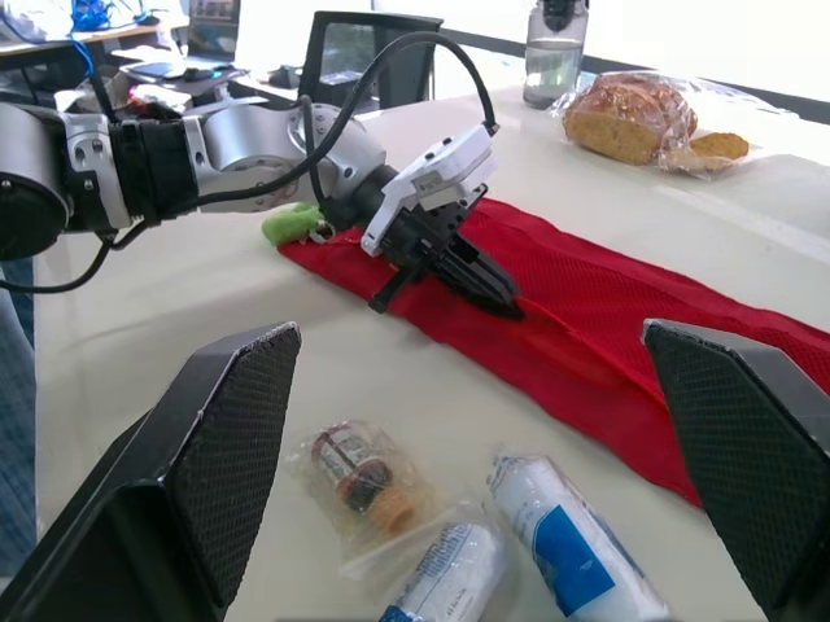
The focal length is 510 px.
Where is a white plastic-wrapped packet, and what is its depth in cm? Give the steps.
Position in the image: (594, 582)
Endpoints: (540, 570), (603, 524)
Size in pixels = √((603 - 540)² + (570 - 524)²) = 78 px
Physical size ≈ 3.3 cm
Depth = focal length · physical size / size in pixels = 510 · 3.3 / 78 = 21.6 cm
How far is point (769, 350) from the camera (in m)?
0.076
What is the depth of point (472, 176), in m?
0.308
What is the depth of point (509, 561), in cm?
23.1
